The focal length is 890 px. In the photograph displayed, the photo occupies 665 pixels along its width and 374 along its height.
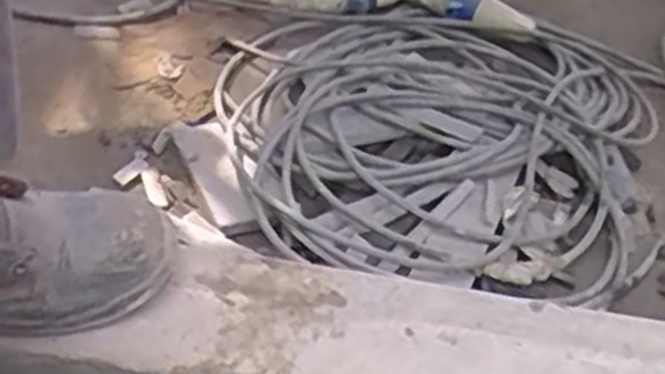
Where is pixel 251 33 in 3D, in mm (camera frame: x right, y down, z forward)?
(-109, -207, 1192)

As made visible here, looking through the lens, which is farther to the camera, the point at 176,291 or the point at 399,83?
the point at 399,83

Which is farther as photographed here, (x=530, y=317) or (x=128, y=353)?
(x=530, y=317)

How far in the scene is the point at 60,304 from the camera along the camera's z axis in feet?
1.839

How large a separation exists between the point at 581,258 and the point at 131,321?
53.4 cm

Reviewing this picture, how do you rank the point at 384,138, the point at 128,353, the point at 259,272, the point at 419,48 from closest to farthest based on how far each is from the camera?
the point at 128,353 < the point at 259,272 < the point at 384,138 < the point at 419,48

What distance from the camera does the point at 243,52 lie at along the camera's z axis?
1.156 m

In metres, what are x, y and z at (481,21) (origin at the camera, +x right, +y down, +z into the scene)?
(0.200, -0.222, 1.203)

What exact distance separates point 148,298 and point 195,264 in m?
0.051

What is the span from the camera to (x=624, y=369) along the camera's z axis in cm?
62.0

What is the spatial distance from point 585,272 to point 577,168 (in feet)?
0.474

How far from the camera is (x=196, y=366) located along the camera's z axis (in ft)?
1.894

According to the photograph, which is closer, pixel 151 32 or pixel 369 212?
pixel 369 212

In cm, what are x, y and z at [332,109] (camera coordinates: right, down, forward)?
(0.0, -9.0, 103.2)

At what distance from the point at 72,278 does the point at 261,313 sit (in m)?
0.133

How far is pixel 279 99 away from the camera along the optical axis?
104.2 centimetres

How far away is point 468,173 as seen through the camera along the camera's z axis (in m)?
0.982

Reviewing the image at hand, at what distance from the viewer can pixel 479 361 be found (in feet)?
1.995

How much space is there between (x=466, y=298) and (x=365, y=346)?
89mm

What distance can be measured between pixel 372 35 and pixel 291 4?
13.2 centimetres

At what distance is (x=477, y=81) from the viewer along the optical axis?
110.9cm

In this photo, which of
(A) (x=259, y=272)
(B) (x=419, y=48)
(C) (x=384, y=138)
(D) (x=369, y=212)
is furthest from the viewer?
(B) (x=419, y=48)

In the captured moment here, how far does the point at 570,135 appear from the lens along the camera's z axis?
1.024 meters
